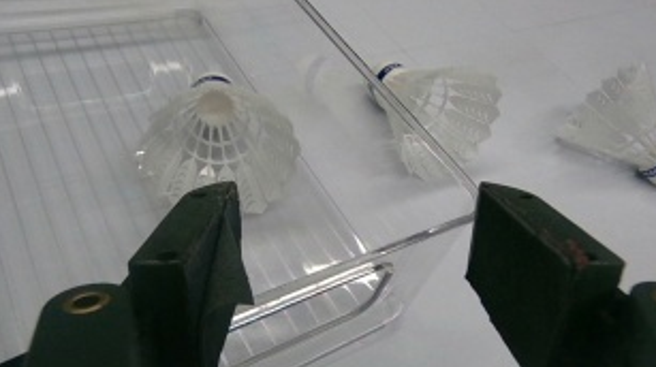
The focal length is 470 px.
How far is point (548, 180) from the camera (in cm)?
28.7
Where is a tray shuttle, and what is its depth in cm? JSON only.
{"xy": [216, 141], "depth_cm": 23.5}
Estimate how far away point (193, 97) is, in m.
0.211
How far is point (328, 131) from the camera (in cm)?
27.1
